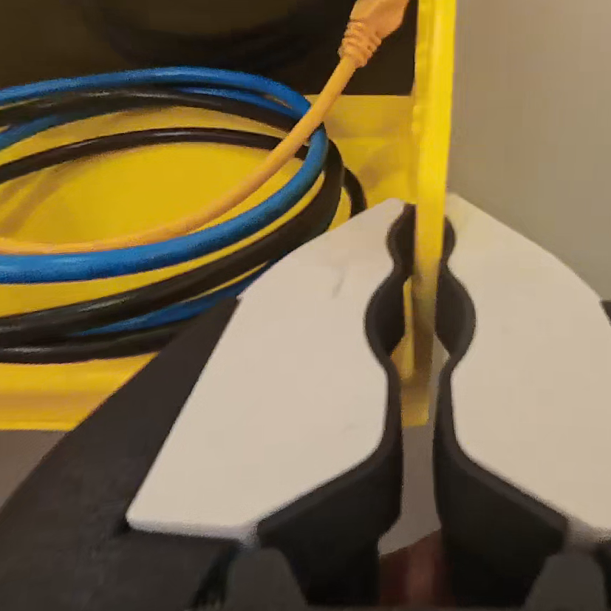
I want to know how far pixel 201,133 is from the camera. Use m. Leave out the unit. 0.237
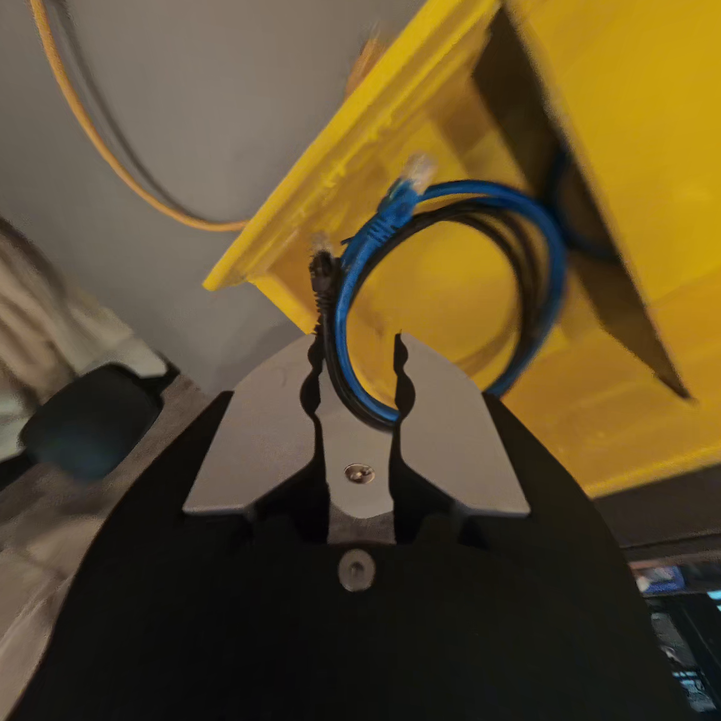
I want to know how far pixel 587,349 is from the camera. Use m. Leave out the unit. 0.214
